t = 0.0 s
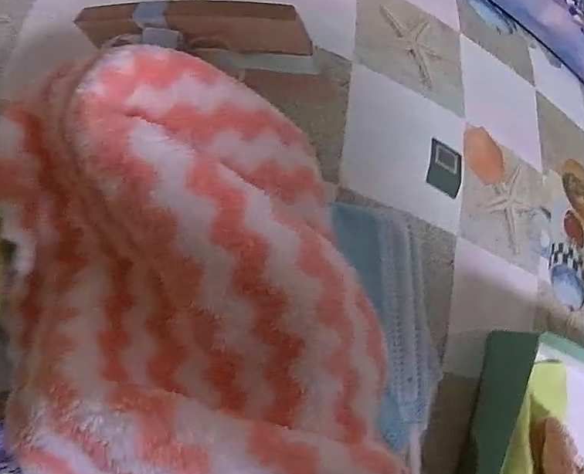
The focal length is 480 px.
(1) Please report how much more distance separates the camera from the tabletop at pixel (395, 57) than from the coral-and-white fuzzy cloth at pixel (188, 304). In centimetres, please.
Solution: 11.2 centimeters
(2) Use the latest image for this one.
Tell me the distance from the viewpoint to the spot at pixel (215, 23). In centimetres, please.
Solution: 18.3 centimeters
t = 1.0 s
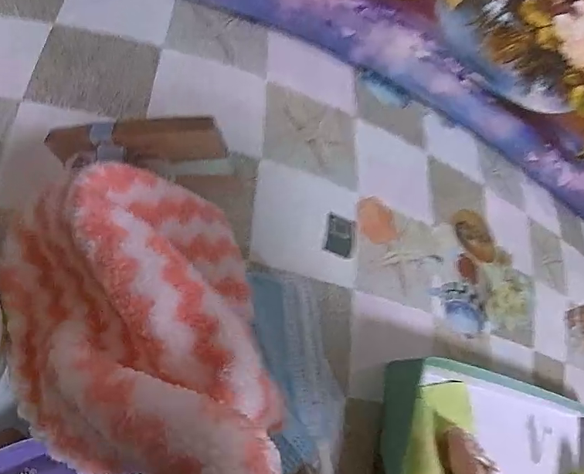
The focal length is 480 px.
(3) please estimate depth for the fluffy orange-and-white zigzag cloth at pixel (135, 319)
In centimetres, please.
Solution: 12.7 centimeters
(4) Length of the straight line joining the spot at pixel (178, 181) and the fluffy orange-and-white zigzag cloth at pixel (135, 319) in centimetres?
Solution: 12.7 centimeters
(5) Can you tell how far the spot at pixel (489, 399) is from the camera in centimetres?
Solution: 31.2 centimeters
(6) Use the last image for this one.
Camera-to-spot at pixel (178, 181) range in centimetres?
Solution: 24.2 centimeters
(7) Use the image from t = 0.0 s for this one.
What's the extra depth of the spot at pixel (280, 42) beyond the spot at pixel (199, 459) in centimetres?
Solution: 10.5 centimeters
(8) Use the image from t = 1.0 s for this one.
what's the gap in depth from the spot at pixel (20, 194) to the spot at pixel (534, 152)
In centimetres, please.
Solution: 21.8 centimeters
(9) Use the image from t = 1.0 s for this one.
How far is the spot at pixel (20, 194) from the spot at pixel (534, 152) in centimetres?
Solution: 42.8 centimeters
